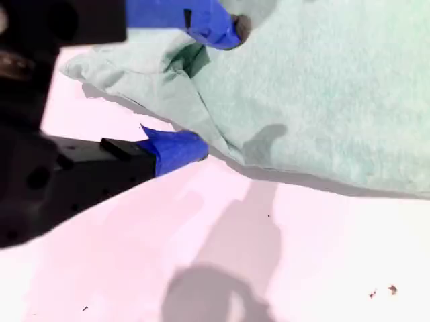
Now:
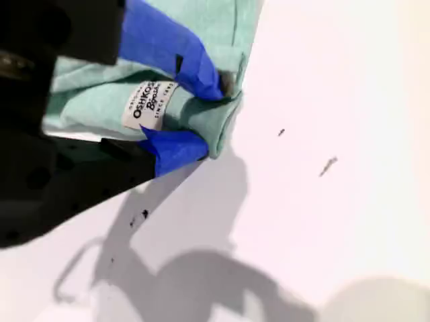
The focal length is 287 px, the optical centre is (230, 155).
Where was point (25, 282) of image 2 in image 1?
out of view
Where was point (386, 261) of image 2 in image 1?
out of view
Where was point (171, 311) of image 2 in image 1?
out of view
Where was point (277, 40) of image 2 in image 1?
out of view
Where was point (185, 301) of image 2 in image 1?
out of view
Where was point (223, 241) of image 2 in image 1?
out of view
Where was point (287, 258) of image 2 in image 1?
out of view
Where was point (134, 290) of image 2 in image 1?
out of view
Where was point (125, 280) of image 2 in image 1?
out of view
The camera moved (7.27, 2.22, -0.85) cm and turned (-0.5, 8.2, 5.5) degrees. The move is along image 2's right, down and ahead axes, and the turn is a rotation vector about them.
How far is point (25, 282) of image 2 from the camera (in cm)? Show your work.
In image 1: out of view, so can't triangulate
Depth by eye ≈ 13.8 cm
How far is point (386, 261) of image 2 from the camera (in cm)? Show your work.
In image 1: out of view, so can't triangulate
Depth by eye ≈ 8.0 cm
